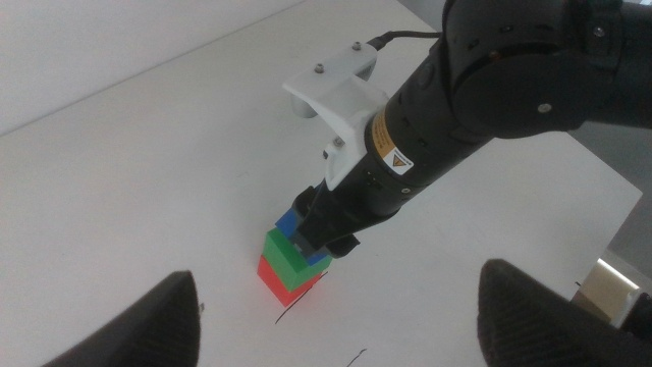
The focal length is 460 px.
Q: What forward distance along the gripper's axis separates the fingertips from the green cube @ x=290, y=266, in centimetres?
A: 27.2 centimeters.
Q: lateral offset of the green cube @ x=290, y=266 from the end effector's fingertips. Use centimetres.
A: 3.7 centimeters to the left.
